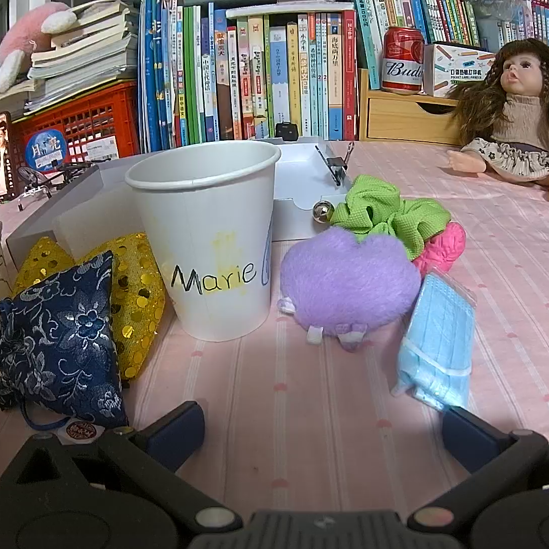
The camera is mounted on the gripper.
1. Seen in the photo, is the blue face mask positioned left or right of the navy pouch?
Right
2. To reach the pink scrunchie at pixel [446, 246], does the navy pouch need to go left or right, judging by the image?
Right
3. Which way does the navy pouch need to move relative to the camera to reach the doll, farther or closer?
Farther
